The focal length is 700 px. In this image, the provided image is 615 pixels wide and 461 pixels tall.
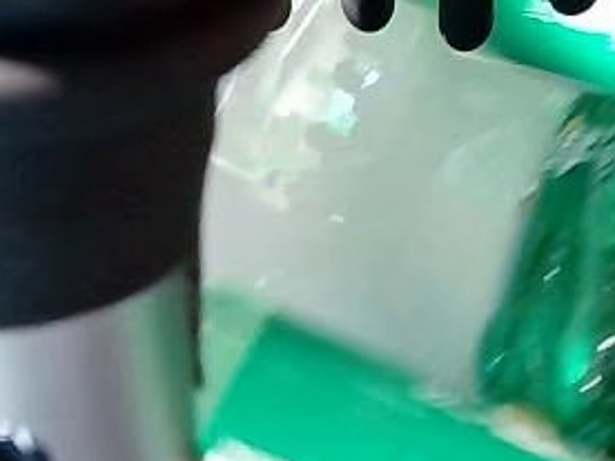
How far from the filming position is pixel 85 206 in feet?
0.19

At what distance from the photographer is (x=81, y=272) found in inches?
2.51

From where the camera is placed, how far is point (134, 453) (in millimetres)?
82

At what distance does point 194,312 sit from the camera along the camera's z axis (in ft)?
0.26

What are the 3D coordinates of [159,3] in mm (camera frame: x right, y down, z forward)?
(-11, -17, 52)

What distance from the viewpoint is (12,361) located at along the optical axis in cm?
7.0

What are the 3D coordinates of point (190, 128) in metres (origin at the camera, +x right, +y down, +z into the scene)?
(-0.010, -0.009, 0.060)

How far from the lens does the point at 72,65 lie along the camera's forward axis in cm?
5.1

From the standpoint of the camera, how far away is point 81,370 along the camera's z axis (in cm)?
7.1

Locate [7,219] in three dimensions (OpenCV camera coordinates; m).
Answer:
(-0.023, -0.001, 0.058)

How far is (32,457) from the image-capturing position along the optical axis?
0.08 metres

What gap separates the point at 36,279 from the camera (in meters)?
0.06
